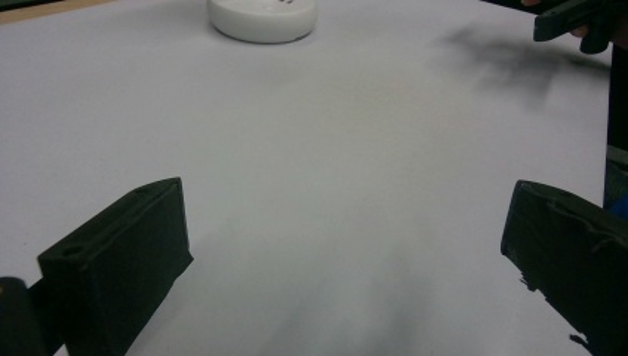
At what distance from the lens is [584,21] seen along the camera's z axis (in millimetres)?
263

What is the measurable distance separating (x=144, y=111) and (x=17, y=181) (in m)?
0.085

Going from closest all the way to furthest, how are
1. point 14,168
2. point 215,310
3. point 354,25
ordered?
point 215,310
point 14,168
point 354,25

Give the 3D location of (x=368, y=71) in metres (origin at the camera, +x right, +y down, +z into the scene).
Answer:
(0.051, -0.101, 0.306)

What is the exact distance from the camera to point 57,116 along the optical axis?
0.718 feet

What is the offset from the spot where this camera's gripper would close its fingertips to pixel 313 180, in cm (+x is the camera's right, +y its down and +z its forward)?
(-1.0, -0.6, 8.5)

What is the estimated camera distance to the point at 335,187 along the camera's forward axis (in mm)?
195

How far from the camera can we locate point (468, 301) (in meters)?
0.151

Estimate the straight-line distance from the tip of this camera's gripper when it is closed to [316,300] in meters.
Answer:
0.058

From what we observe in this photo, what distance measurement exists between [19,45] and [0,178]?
0.589 feet

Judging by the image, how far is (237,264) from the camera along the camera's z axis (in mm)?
154

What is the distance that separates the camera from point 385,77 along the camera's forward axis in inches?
11.85

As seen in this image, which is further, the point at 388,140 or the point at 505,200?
the point at 388,140

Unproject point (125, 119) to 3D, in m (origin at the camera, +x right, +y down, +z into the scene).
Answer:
(-0.132, -0.041, 0.223)

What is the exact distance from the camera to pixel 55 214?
0.537 ft

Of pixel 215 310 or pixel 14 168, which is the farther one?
pixel 14 168

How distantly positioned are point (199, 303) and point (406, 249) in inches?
4.10

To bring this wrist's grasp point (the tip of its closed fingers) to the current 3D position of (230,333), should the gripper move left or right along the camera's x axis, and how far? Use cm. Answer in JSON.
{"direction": "left", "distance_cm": 4.4}

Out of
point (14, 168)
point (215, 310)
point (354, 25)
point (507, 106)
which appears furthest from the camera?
point (354, 25)

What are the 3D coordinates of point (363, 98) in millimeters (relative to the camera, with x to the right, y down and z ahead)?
(42, -67, 271)

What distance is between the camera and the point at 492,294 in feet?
0.509

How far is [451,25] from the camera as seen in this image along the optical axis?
1.363 feet

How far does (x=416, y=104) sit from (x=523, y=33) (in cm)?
27.3

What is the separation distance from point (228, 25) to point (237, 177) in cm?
19.7

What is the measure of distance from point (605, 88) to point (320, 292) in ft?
1.225

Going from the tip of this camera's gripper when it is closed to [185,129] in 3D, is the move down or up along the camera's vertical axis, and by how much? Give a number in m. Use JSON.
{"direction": "up", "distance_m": 0.041}

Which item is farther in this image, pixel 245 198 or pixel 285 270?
pixel 245 198
